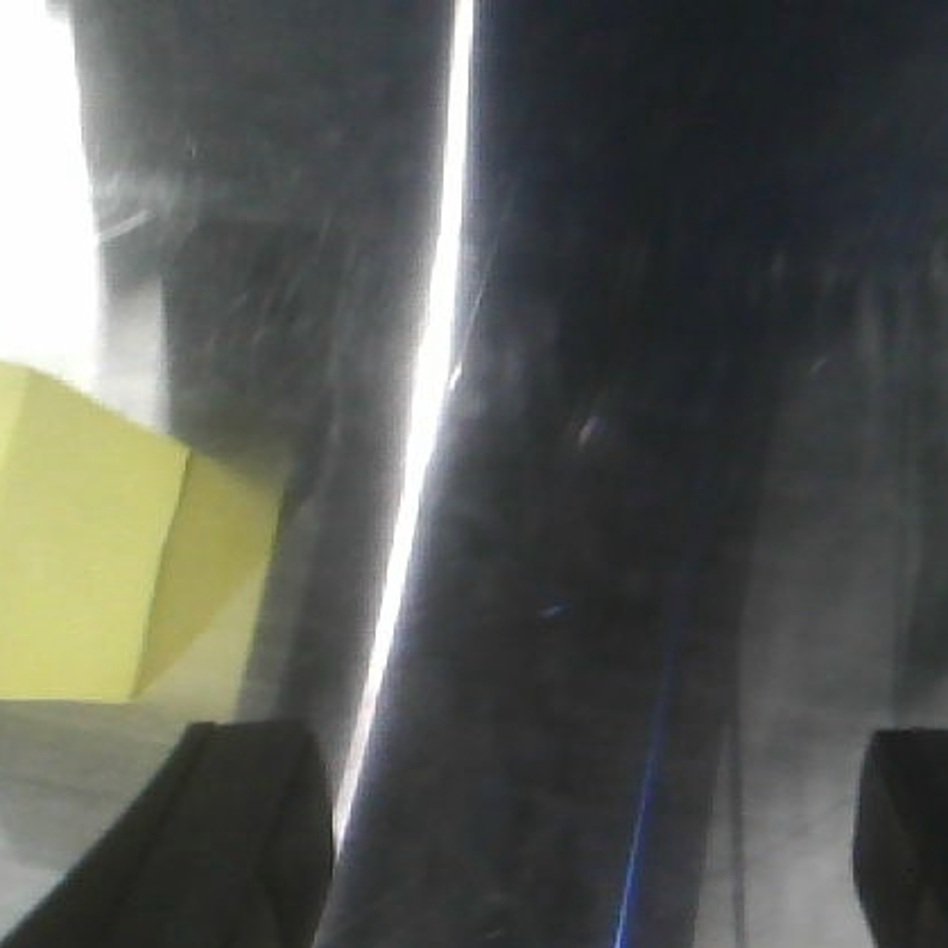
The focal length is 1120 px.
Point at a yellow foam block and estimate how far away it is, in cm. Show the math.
Location: (46, 548)
Opposite edges: (25, 698), (69, 389)
Size in the image = √((69 - 25)² + (698 - 389)²) = 312 px
Real size ≈ 6.1 cm
Distance from the camera = focal length × real size / size in the image = 1120 × 6.1 / 312 = 21.9 cm
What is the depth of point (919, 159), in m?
0.263
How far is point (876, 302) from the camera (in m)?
0.256
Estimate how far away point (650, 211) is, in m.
0.269
